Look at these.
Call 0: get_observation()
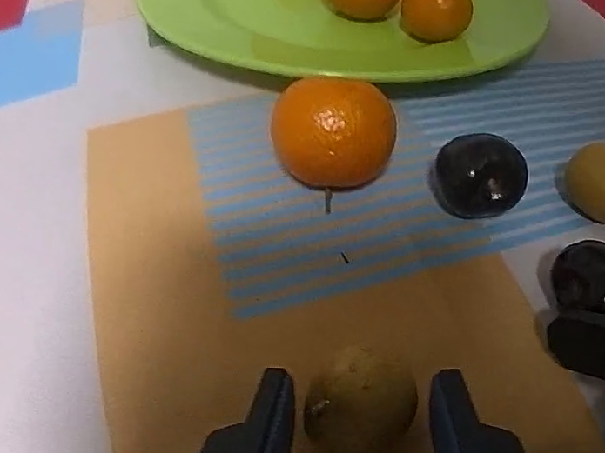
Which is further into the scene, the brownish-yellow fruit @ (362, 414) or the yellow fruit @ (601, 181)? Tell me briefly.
Probably the yellow fruit.
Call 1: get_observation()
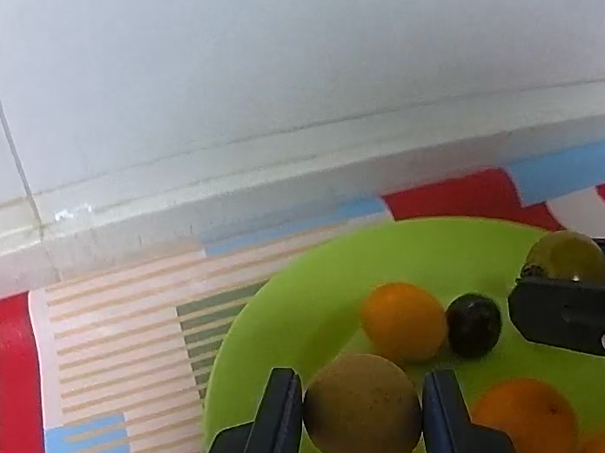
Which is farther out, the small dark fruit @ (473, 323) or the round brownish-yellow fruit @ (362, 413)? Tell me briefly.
The small dark fruit is farther.
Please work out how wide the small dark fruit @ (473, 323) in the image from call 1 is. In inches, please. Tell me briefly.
Something like 1.0 inches.
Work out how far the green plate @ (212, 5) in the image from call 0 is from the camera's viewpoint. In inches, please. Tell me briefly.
That's 9.4 inches.
